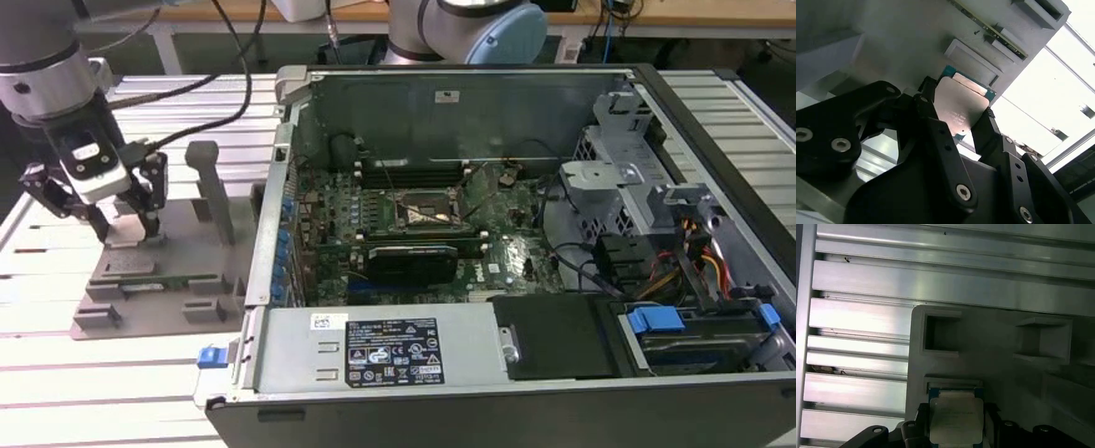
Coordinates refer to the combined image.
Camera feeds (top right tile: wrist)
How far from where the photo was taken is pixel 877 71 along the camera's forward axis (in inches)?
7.16

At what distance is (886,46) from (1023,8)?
0.122 m

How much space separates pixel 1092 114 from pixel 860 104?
9.81 inches

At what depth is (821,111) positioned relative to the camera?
0.072 m

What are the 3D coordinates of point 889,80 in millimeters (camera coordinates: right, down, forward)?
(-55, -30, 186)

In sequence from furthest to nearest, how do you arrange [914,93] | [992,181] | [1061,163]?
[1061,163] → [914,93] → [992,181]

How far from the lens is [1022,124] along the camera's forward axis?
220 mm

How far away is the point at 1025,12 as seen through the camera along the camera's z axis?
0.155 meters

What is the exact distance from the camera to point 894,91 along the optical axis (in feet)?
0.359

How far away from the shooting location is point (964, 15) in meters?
0.158

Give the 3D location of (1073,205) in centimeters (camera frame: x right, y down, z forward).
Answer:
(6.2, 4.6, 8.8)

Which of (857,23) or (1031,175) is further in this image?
(857,23)

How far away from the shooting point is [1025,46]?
0.554ft

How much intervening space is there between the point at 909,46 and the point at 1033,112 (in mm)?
155

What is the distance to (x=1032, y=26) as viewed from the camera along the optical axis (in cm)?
16.1

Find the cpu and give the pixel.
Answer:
[960,103]

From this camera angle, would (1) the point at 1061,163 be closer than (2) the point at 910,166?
No
